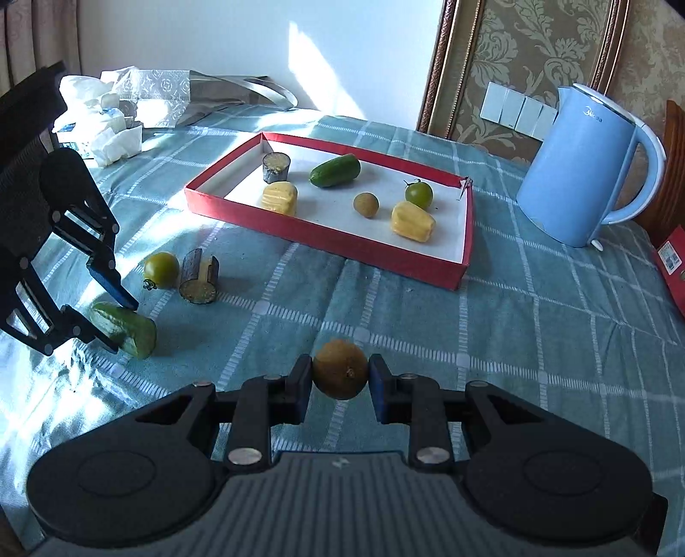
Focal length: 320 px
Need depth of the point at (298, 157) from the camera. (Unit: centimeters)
Close to 44.3 cm.

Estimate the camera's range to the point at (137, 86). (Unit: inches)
I'd say 18.4 in.

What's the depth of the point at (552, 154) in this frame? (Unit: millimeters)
Roughly 364 mm from the viewpoint.

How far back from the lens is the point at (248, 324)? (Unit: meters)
The camera is 0.258 m from the point at (248, 324).

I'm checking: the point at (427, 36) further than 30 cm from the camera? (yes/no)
yes

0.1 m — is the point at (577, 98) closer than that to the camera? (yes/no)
no

